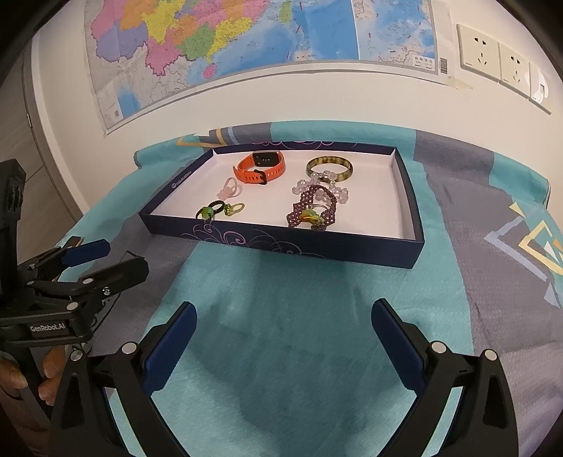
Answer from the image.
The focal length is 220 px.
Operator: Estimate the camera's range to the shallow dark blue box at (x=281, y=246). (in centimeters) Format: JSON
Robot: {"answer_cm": 17.8}
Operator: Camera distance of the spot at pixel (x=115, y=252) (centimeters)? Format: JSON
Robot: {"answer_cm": 22.5}
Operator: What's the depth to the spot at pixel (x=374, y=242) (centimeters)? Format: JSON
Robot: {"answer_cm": 14.4}
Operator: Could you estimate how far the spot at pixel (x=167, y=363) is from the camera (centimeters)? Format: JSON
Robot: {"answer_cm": 7.0}
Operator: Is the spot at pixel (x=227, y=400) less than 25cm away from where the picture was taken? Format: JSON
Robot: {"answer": true}
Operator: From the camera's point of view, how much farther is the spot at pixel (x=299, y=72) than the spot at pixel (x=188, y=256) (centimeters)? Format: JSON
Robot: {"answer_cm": 7.8}
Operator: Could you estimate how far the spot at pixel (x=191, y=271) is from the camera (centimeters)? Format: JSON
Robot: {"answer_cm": 18.6}
